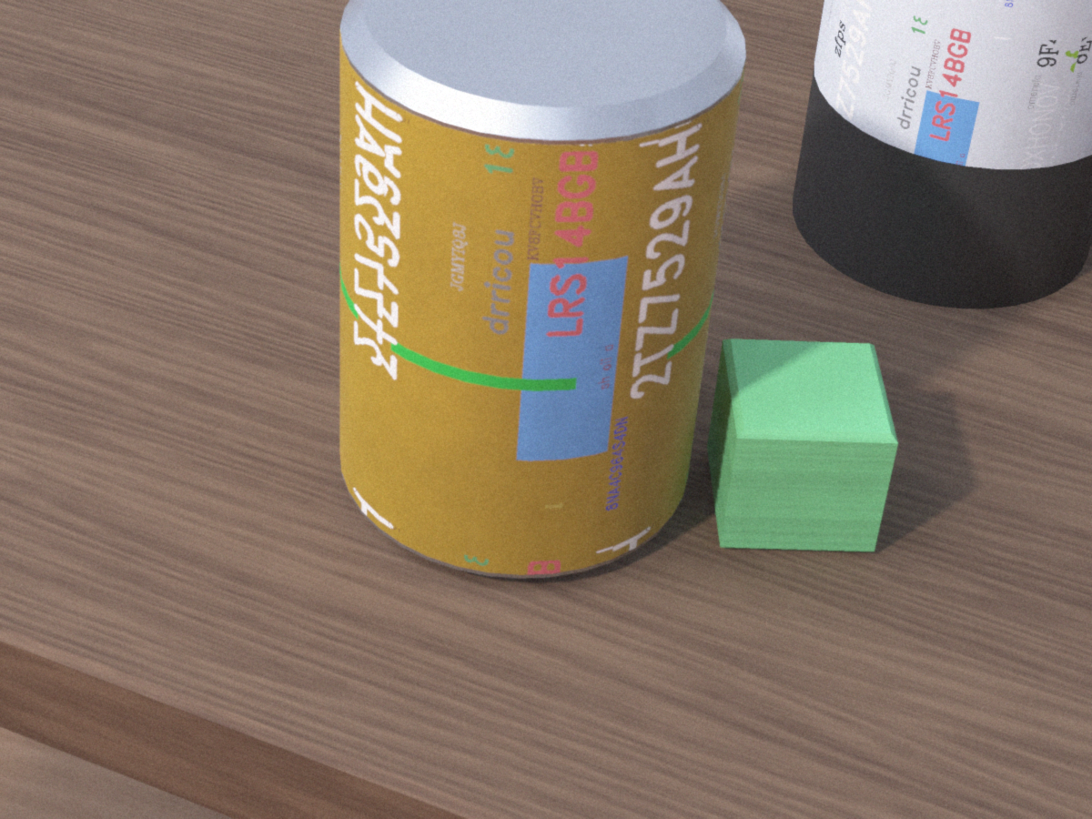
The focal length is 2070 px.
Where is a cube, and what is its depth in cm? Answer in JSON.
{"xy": [800, 445], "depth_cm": 41.1}
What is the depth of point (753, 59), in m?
0.591
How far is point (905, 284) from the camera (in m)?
0.501
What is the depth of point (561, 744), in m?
0.385
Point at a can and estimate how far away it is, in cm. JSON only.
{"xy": [528, 268], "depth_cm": 36.6}
